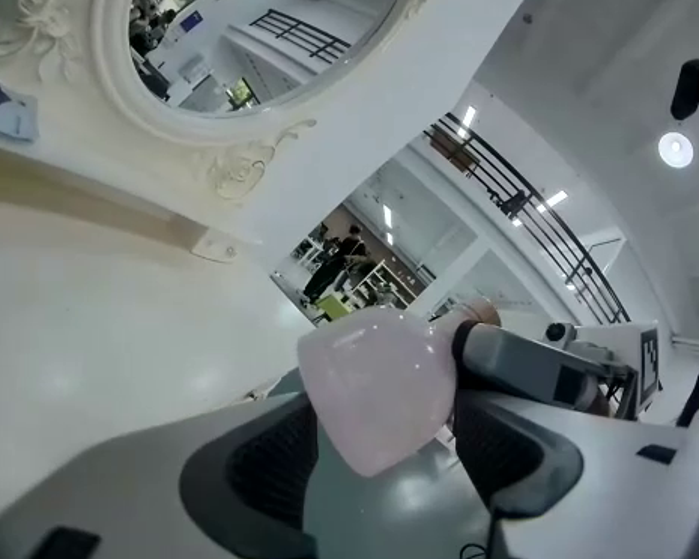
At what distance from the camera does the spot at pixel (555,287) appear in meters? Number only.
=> 2.32
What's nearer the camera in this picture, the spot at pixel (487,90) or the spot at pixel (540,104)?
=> spot at pixel (540,104)
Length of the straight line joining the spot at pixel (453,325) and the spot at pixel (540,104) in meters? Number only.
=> 4.97
